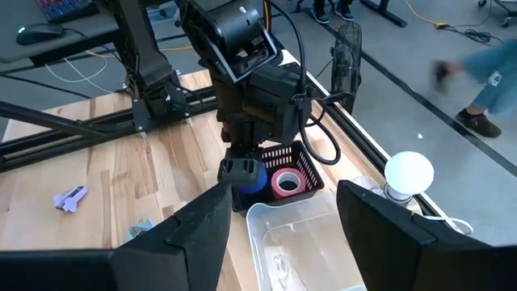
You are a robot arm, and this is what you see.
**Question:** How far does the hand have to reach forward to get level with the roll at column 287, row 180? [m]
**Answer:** 0.337 meters ahead.

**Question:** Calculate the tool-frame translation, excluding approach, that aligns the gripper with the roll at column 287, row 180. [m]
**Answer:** Move the gripper 0.032 meters right and 0.178 meters down.

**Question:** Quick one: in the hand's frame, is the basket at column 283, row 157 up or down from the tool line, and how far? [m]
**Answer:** Shift 0.147 meters down.

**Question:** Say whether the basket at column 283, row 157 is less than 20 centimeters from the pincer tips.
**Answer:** No

